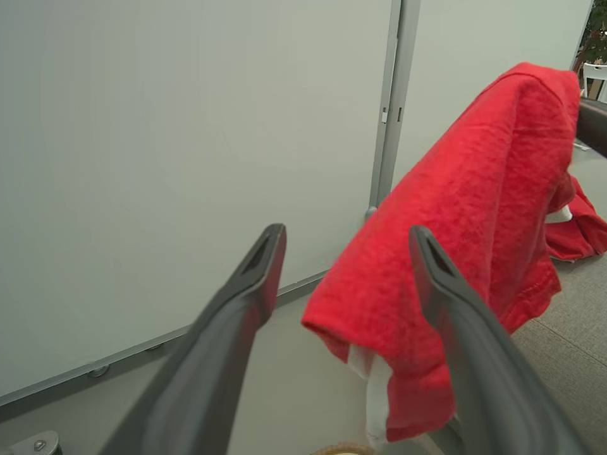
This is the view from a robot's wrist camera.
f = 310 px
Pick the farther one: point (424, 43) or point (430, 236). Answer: point (424, 43)
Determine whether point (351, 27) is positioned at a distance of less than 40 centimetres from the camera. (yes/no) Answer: no
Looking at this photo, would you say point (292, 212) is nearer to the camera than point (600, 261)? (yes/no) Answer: no
